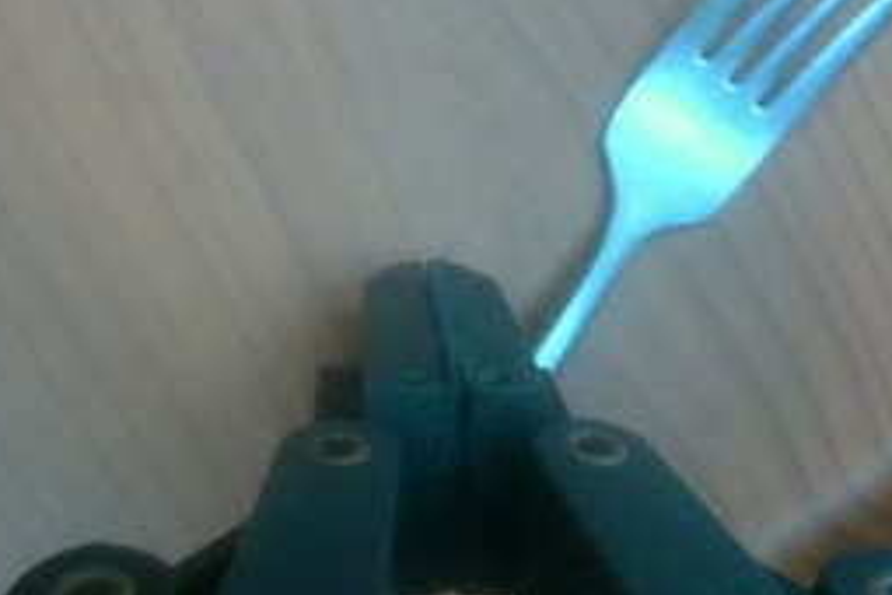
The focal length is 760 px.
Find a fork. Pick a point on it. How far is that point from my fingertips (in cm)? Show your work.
Where the fingertips would meet: pixel (415, 313), depth ≈ 11.2 cm
Fork: pixel (729, 85), depth ≈ 12.3 cm
Forward = object depth − fingertip depth = 12.3 − 11.2 = 1.1 cm
Right of the fingertips ≈ 5.2 cm
Down from the fingertips ≈ -3.6 cm
Total distance = √(forward² + right² + down²) = √(1.1² + 5.2² + (-3.6)²) = 6.4 cm
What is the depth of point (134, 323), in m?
0.110
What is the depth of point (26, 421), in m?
0.108
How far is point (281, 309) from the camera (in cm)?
11.3
